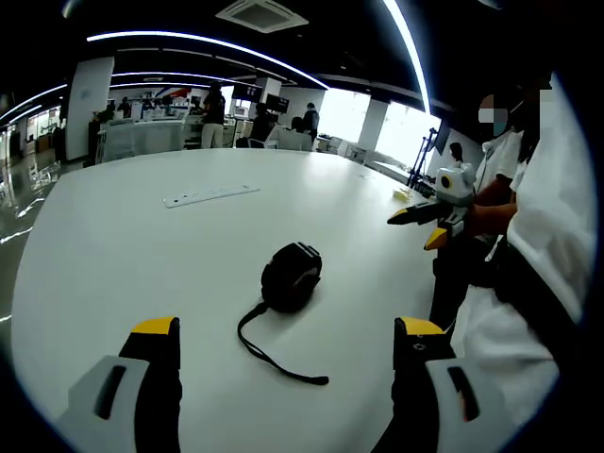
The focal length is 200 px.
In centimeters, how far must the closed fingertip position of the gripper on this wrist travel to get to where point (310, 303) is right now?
18.0

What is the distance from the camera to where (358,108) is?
4.872 meters

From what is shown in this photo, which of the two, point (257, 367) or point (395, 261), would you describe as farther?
point (395, 261)

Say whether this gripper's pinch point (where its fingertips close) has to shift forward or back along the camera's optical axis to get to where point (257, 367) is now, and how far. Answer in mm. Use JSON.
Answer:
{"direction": "forward", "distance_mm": 67}

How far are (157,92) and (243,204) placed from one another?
7459 millimetres

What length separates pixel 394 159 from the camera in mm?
4672

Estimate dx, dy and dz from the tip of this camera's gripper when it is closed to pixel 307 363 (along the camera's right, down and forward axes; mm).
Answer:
(10, 103, 85)

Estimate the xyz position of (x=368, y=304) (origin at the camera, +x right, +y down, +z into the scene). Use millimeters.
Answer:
(123, 127, 308)

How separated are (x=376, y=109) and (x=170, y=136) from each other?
5.569 m

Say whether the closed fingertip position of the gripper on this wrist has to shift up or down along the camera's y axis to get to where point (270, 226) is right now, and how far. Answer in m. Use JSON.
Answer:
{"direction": "up", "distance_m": 0.067}

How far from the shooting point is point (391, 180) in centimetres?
163.6

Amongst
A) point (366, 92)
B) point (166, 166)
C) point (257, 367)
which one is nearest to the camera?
point (257, 367)

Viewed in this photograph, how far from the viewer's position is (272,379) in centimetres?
17.4

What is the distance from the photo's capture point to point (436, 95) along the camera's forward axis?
2.987 meters

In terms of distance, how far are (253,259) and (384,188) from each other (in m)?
1.135

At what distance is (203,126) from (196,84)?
14.535ft

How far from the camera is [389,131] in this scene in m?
4.550

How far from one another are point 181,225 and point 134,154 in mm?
729

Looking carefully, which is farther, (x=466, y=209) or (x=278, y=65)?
(x=278, y=65)

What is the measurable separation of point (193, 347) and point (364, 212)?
25.55 inches

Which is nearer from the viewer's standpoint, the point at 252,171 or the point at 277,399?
the point at 277,399

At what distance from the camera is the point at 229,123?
10.582ft

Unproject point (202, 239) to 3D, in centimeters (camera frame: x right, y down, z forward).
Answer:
(-17.5, 1.8, 34.5)

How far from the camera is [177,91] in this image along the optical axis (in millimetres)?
4637

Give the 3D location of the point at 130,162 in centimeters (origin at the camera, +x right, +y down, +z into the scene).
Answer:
(-71.0, -28.8, 59.9)

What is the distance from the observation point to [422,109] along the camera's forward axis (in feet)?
12.420

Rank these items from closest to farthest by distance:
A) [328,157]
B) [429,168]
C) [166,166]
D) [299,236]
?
[299,236] → [166,166] → [328,157] → [429,168]
